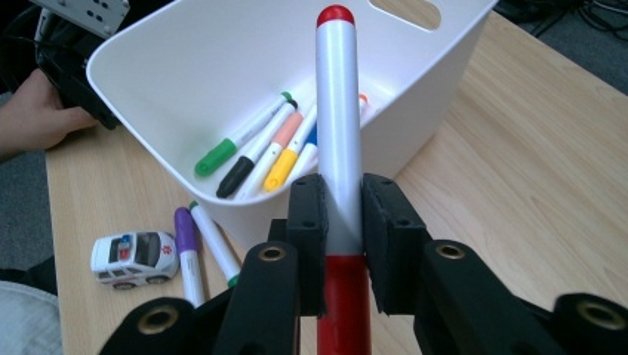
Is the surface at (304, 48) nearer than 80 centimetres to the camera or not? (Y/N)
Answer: Y
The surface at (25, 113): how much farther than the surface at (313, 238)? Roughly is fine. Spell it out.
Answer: twenty-five centimetres
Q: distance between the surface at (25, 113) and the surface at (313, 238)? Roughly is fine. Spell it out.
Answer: forty centimetres
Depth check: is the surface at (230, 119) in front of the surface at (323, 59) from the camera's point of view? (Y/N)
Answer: N
